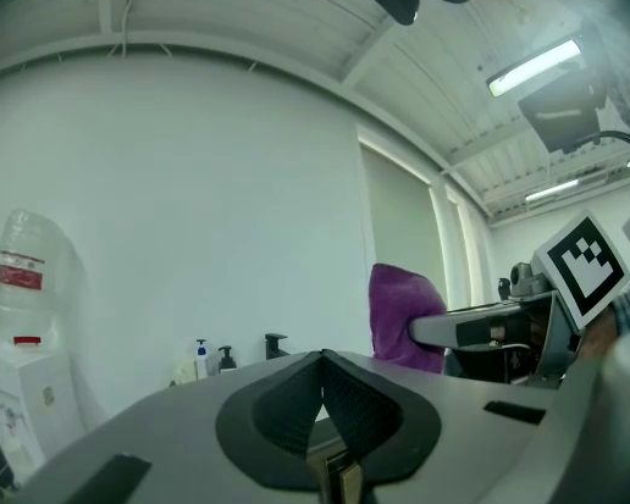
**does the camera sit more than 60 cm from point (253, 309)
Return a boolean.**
true

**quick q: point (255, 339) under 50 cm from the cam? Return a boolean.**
false

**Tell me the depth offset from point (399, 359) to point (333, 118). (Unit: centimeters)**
Point (333, 118) sits 125.0 cm further back.

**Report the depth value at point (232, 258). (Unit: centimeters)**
Depth: 79.2 cm.

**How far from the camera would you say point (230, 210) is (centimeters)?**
It's 83.2 cm away.

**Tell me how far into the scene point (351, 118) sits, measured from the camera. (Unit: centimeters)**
It's roughly 154.4 cm from the lens.

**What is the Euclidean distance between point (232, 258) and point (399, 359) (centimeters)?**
Looks like 78.7 cm.

